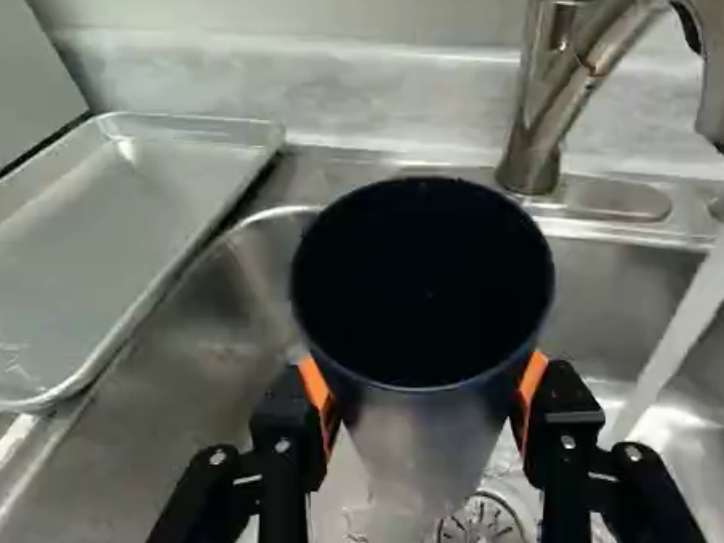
the spot at pixel (x=130, y=84) further than 0.2 m from cam
Return a boolean.
Answer:
True
What's the camera's distance to the metal tray at (x=79, y=255)? Answer in metres.
Answer:
0.352 m
Could you estimate how far the spot at pixel (x=495, y=84) is from the camera? Answer in metres.
Answer:
0.361 m
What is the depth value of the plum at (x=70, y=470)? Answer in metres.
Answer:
I can't tell, because I don't see any plum.
